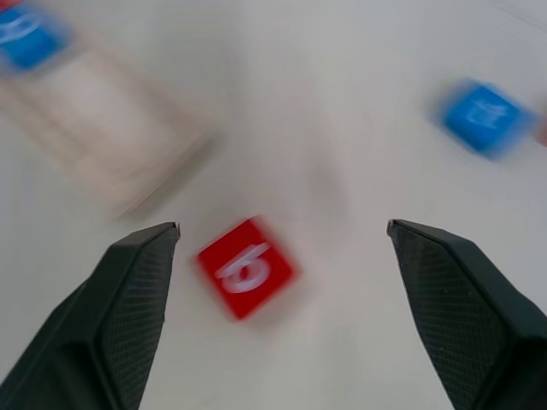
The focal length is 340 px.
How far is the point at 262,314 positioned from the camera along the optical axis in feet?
0.487

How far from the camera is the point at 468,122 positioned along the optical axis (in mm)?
178

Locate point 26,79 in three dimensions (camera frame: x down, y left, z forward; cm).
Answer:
(-7.6, 14.6, 20.0)

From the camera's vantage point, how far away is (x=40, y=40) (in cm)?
18.8

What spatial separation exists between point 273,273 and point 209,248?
1.15 inches

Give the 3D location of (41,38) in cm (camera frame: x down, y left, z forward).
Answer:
(-9.4, 12.8, 18.8)

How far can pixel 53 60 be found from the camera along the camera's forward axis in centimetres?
20.6

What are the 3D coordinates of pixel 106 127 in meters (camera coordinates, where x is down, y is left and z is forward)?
(-0.044, 0.093, 0.191)

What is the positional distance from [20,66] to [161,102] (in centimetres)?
8.3

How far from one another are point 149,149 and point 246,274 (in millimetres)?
94

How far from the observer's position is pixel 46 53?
19.3cm

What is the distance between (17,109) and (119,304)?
191 mm

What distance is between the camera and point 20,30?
185 millimetres

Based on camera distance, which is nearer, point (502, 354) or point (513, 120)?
point (502, 354)

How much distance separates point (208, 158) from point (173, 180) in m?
0.022

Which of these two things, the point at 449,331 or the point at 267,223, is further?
the point at 267,223

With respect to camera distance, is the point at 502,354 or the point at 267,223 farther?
the point at 267,223

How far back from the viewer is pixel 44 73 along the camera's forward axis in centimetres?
20.3

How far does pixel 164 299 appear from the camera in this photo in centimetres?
9.3

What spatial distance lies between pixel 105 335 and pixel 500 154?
20.5cm

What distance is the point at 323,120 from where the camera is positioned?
19.2 centimetres
